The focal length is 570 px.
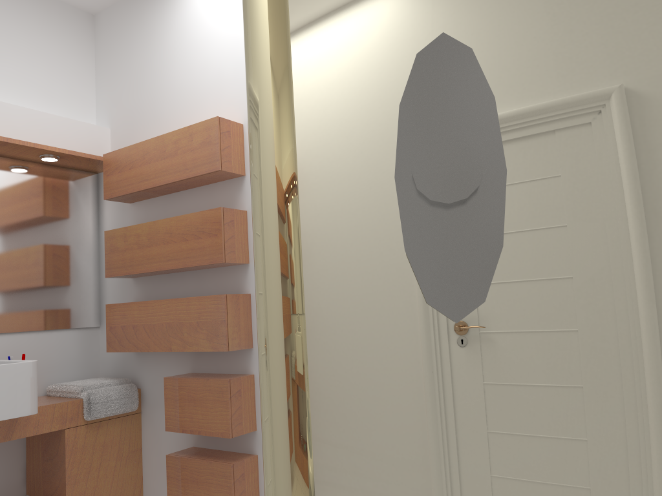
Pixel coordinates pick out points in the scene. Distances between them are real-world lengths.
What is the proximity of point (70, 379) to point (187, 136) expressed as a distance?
1485 millimetres

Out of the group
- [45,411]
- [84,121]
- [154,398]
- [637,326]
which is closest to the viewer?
[637,326]

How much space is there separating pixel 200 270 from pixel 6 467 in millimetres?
1330

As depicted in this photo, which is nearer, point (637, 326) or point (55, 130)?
point (637, 326)

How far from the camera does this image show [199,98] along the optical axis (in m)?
2.86

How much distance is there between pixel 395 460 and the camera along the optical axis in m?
0.21

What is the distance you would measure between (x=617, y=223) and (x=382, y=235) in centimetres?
8

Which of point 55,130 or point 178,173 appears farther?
point 55,130

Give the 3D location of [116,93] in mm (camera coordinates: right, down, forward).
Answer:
(-1222, -883, 3269)

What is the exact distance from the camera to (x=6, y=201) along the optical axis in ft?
9.49

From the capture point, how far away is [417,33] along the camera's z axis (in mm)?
225

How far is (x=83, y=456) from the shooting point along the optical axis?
271 cm

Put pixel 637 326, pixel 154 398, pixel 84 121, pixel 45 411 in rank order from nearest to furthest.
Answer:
pixel 637 326 → pixel 45 411 → pixel 154 398 → pixel 84 121

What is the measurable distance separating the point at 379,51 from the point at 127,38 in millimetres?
3416

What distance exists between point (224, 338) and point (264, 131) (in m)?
2.32

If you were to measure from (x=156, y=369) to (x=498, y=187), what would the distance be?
297cm

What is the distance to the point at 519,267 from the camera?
0.21 meters

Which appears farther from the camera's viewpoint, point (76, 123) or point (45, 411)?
point (76, 123)

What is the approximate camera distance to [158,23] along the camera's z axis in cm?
308

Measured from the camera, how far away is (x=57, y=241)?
309cm

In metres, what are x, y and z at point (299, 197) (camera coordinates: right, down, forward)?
(-0.01, -0.02, 0.23)

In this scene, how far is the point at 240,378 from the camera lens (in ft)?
8.16

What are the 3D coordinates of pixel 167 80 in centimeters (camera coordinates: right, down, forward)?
(-86, -88, 302)
